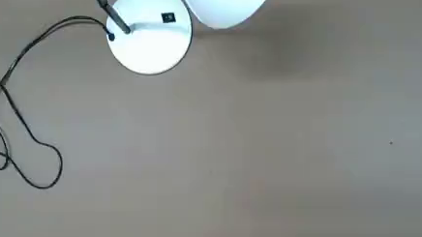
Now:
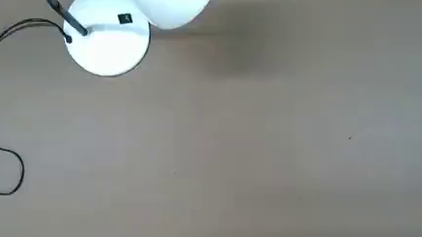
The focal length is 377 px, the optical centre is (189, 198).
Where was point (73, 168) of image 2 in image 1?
[110, 165]
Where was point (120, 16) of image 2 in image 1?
[163, 15]
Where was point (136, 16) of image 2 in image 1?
[180, 16]
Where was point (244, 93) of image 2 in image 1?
[284, 95]
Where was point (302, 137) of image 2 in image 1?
[342, 142]
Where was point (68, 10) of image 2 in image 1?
[114, 8]
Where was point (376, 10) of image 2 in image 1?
out of view
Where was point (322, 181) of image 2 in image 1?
[362, 187]
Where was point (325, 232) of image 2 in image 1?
out of view
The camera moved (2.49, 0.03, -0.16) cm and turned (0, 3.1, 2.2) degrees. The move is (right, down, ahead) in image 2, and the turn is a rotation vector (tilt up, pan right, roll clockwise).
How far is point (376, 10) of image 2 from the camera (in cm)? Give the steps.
In image 1: out of view, so can't triangulate
Estimated depth ≈ 60.8 cm
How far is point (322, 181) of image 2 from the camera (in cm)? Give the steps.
In image 1: (362, 187)
Lens distortion: small
Corrected for the turn = (362, 187) rotated by (0, -3.1, -2.2) degrees = (337, 181)
Shift in x = 337 − 322 = 15 px
Pixels from centre = 337 − 189 = 148 px
Depth = (focal length × move right − pixels from centre × move ahead) ÷ shift = (377 × 2.49 − 148 × (-0.16)) ÷ 15 = (938.73 − (-23.68)) ÷ 15 = 962.41 ÷ 15 = 64.2 cm
